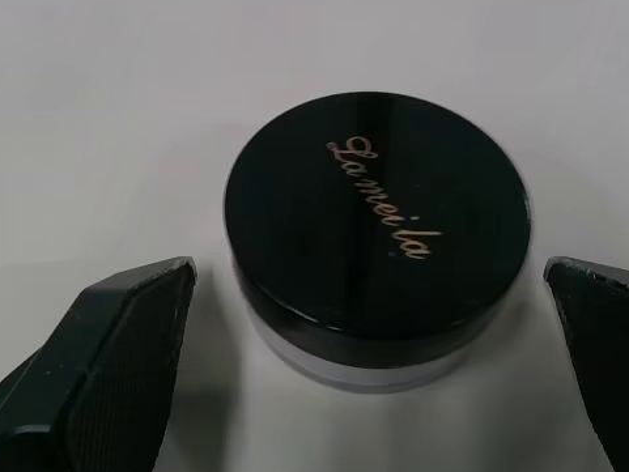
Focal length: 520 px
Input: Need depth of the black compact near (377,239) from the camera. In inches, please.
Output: Along the camera's viewing axis, the black compact near (377,239) is 3.2 inches out.
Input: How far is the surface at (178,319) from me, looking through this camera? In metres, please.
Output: In camera coordinates, the surface at (178,319) has a depth of 0.088 metres.
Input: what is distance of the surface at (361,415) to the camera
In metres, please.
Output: Measured from the camera, the surface at (361,415) is 0.097 metres away.
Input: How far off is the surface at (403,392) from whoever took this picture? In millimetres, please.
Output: The camera sees the surface at (403,392) at a depth of 99 millimetres.
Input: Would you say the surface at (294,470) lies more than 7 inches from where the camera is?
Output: No.
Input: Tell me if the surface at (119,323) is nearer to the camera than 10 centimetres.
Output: Yes.
